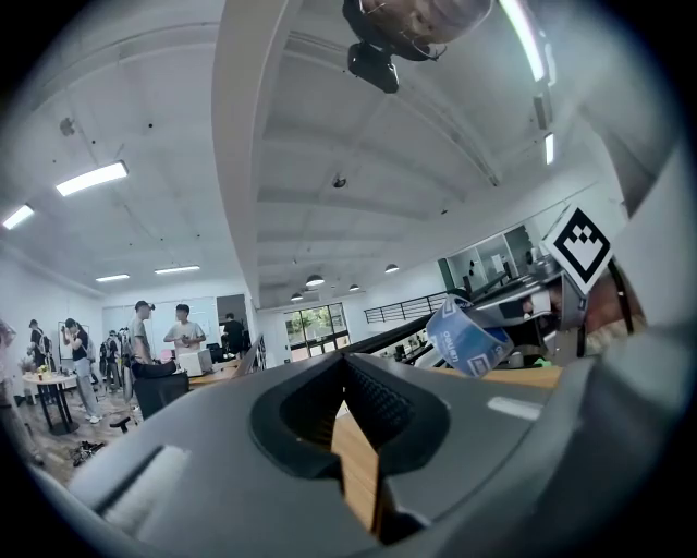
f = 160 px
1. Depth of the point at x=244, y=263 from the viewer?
255.3cm
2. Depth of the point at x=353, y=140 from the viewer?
220.2cm
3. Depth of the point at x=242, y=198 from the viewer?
118.1cm
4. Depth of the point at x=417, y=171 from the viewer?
312.4cm
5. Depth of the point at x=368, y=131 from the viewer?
206.0cm
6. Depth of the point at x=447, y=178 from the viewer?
338.4cm
